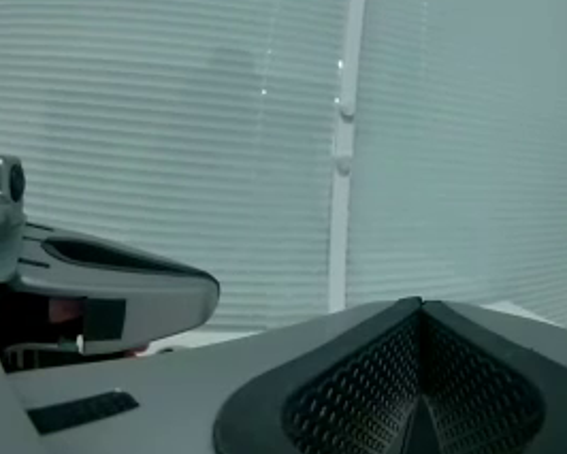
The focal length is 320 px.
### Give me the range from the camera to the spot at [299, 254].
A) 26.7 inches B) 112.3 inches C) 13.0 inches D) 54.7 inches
A)

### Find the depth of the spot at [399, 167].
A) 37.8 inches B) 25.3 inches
B)

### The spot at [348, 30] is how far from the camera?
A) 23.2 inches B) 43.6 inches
A)

